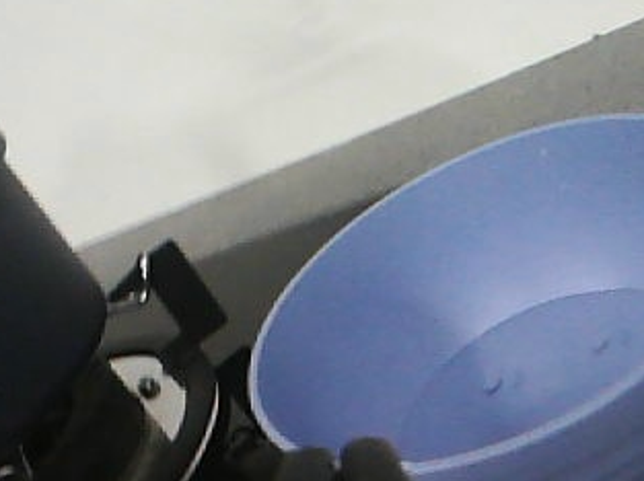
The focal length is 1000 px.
[request] What depth would a depth sensor at the camera report for the spot at [274, 19]? Answer in millimetres. Roughly is fine.
[reply] 600mm
[request] In this picture, how far from the camera is the spot at [149, 465]? Answer in millimetres. Roughly is fine.
[reply] 396mm
[request] What is the range offset of the spot at [95, 105] behind the spot at [387, 325]? Answer in millimetres. Roughly is fine.
[reply] 318mm
[request] What is the depth value of the spot at [416, 140]? Answer in millimetres. Roughly is fine.
[reply] 557mm
[request] Estimate the true distance between the spot at [95, 105] and the spot at [416, 140]. Answer in millimetres. Roughly is fine.
[reply] 224mm
[request] distance camera the spot at [124, 260]
Answer in millimetres. Roughly is fine.
[reply] 643mm
